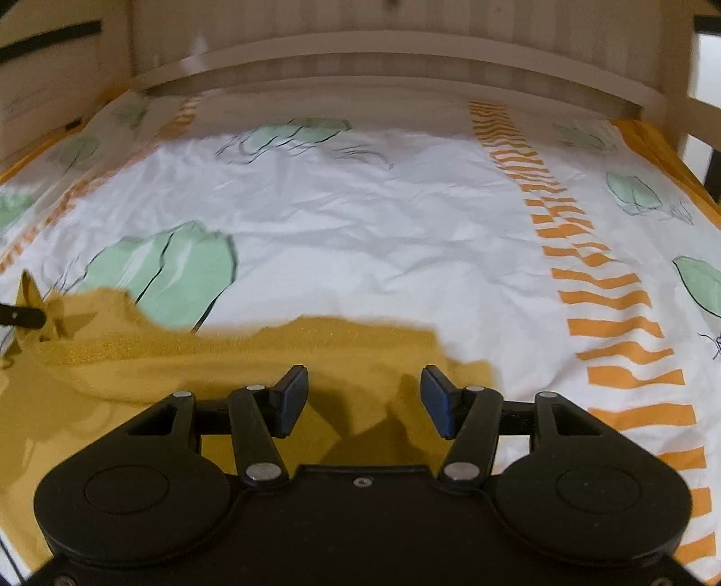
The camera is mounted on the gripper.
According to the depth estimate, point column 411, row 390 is 17 centimeters from the camera.
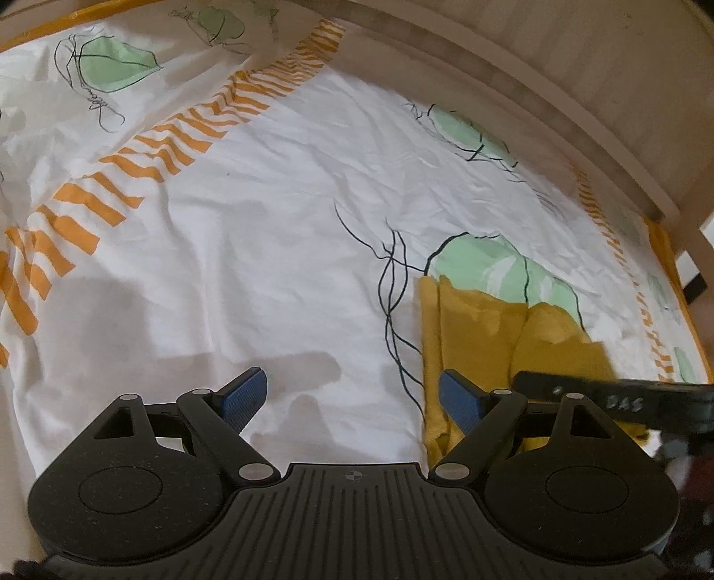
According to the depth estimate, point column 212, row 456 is 6 centimeters from the camera.
